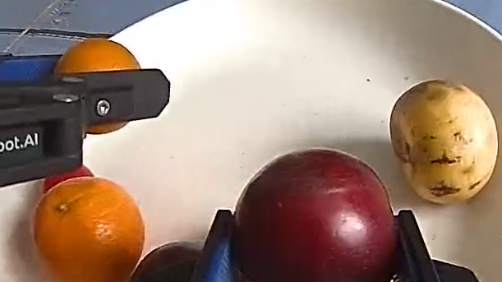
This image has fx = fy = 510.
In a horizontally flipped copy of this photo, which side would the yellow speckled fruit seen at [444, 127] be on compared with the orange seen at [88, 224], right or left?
left
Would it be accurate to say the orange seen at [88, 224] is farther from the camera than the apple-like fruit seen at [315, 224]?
yes
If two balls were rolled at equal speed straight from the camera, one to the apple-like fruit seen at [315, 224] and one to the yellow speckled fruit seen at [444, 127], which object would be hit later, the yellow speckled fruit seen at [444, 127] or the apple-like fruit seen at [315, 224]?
the yellow speckled fruit
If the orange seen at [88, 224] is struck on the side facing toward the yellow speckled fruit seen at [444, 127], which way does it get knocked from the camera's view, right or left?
left
